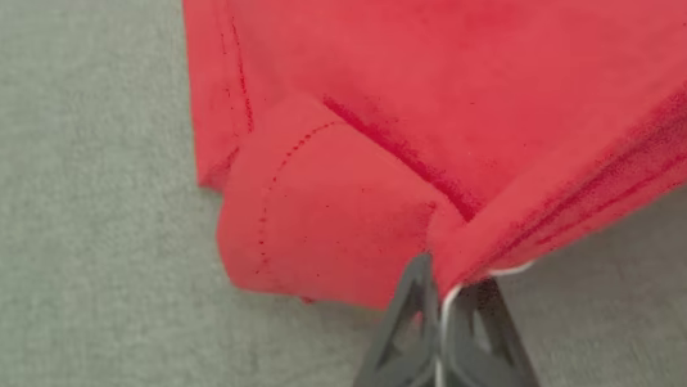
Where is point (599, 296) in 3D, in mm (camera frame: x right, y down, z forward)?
(60, 24, 142)

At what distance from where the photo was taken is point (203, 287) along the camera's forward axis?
0.531 ft

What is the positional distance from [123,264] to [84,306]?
1.4 centimetres

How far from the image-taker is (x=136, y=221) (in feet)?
0.58

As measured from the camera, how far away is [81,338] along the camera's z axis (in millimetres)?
161

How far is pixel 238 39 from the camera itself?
208mm

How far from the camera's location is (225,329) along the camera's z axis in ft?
0.51

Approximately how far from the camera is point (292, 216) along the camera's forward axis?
0.451ft

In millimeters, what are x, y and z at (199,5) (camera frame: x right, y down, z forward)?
(-48, -64, 223)

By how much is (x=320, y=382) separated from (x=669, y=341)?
8.0 centimetres

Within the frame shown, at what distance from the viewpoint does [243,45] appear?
0.20m

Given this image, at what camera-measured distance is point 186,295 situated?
161mm

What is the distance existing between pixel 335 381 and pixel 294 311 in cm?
2.0

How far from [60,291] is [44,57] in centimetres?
9.9

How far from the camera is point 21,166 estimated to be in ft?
0.65

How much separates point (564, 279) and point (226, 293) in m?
0.08

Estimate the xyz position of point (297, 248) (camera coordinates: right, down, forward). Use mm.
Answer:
(-10, 12, 138)
